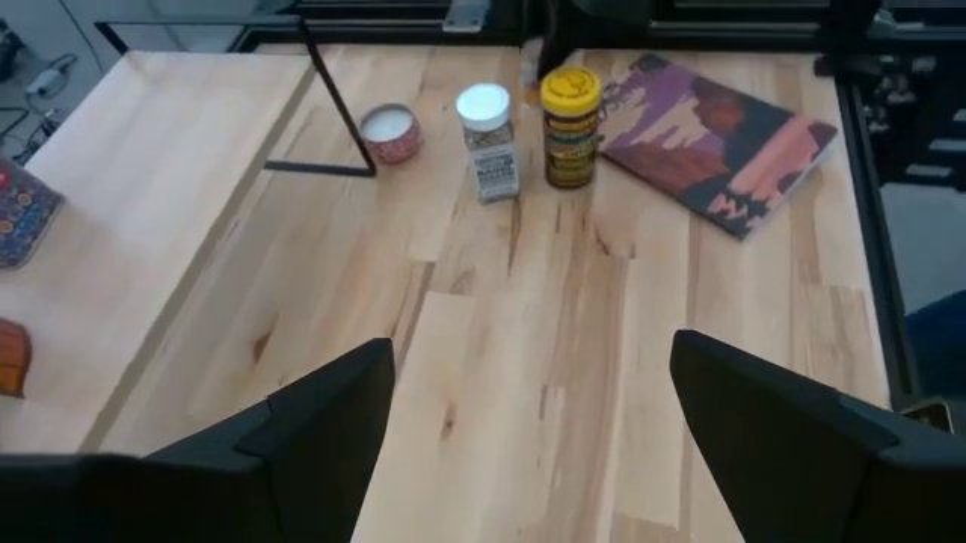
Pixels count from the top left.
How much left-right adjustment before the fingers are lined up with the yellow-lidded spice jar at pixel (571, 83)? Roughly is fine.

Right 6 cm.

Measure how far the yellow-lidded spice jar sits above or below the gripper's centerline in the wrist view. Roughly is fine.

Up 7 cm.

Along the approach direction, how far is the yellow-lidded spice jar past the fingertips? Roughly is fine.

33 cm.

